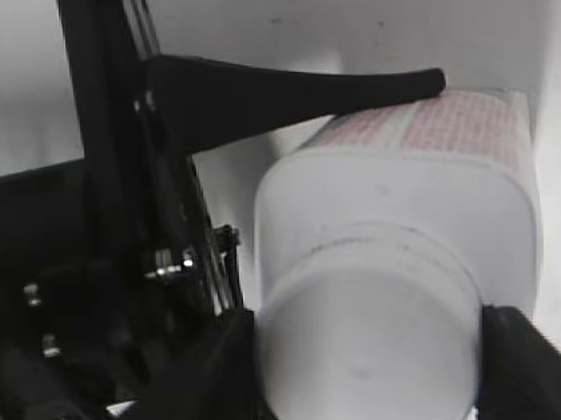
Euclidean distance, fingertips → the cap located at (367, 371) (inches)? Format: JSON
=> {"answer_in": 0.8}
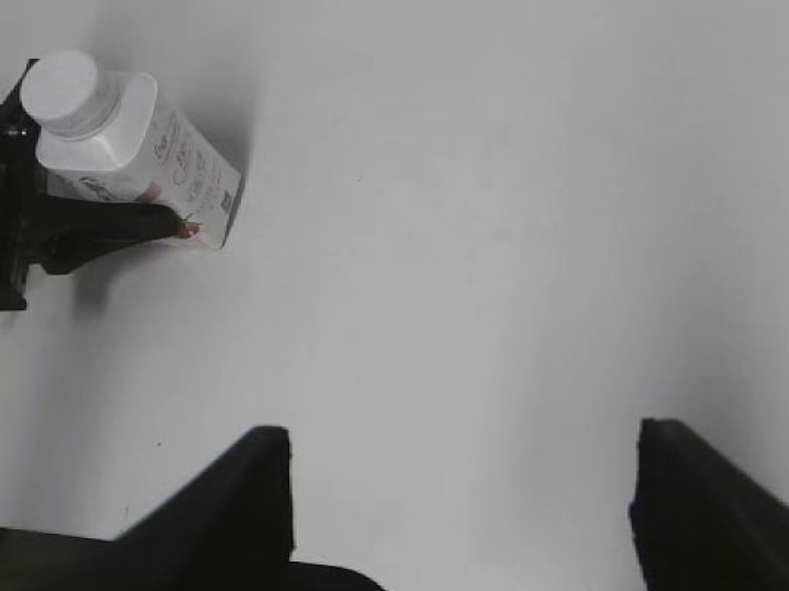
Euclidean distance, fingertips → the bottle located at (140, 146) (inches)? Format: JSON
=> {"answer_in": 12.2}
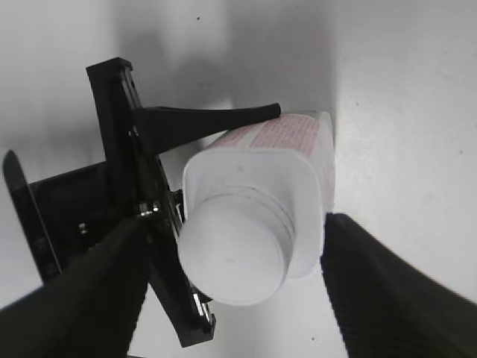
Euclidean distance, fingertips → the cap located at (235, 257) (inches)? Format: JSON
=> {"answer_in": 0.3}
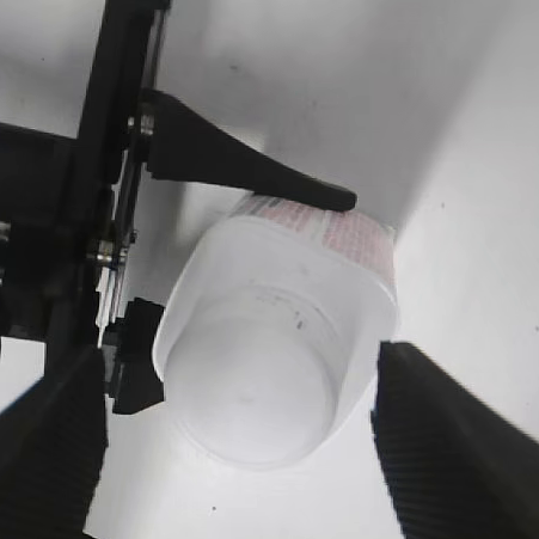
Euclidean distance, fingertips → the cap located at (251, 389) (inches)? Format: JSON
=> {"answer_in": 0.1}
